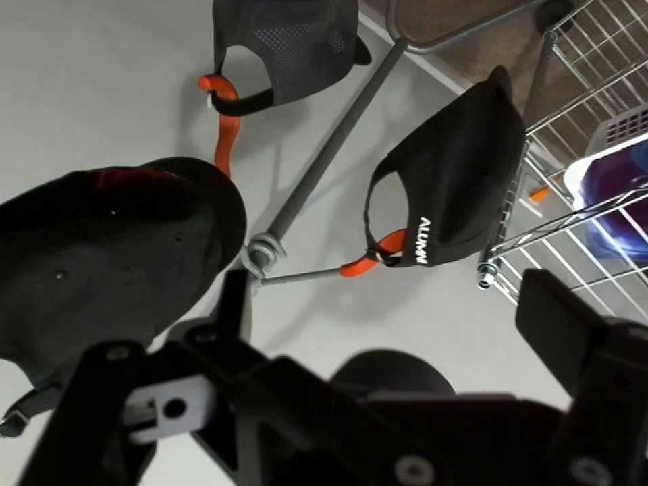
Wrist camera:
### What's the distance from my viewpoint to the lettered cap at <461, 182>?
Roughly 46.9 centimetres from the viewpoint.

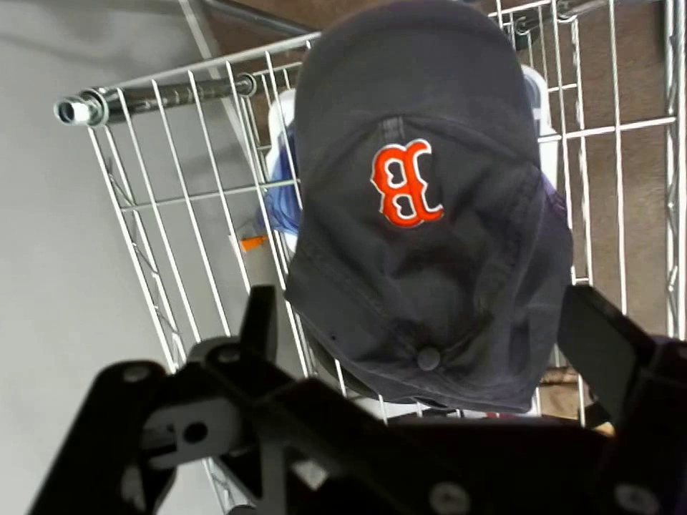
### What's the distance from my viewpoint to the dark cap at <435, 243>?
Roughly 30.0 centimetres from the viewpoint.

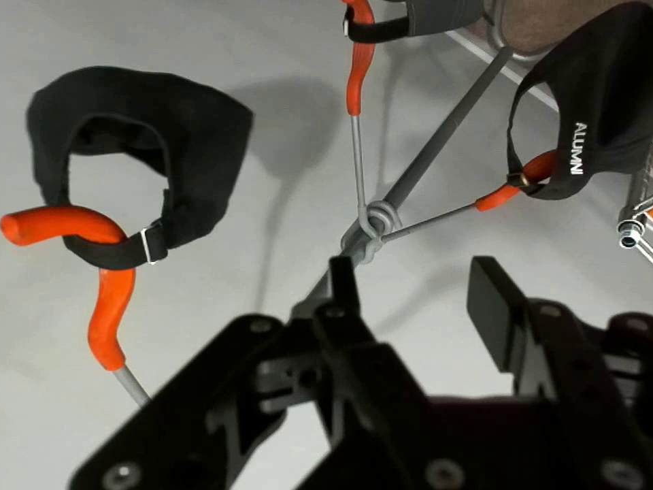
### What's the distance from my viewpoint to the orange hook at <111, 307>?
Roughly 28.5 centimetres from the viewpoint.

